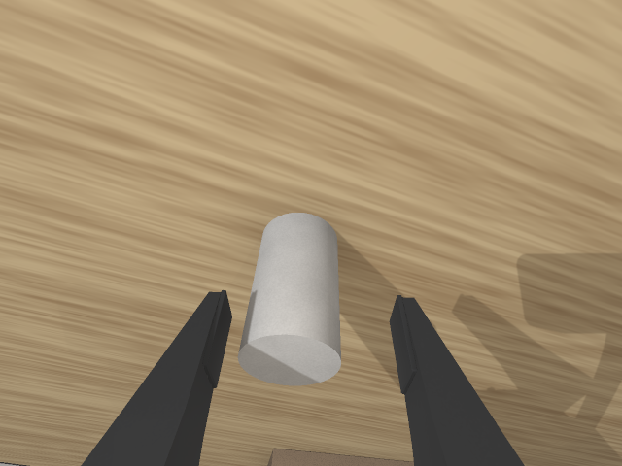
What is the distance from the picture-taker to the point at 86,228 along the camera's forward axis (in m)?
0.186

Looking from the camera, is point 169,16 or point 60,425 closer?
point 169,16

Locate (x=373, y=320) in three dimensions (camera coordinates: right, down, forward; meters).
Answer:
(0.042, 0.059, 0.234)

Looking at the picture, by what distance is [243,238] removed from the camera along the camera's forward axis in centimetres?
18.7

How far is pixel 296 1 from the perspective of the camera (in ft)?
0.375

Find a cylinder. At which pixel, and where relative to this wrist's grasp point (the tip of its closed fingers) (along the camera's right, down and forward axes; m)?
[293, 304], offset (-0.007, -0.002, -0.005)

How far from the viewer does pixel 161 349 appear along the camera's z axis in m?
0.270

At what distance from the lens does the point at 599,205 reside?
6.48 inches

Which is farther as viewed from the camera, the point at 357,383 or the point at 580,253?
the point at 357,383

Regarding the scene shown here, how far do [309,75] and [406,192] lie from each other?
0.069 m

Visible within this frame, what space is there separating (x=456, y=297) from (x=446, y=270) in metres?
0.027

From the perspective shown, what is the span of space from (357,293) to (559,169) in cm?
12.1

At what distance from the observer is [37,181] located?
166mm

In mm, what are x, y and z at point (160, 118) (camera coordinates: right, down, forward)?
(-62, -47, 143)

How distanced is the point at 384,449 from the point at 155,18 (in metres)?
0.460

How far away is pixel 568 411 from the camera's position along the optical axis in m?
0.319

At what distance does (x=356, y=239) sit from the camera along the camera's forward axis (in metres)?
0.185

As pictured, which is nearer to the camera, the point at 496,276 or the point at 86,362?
the point at 496,276
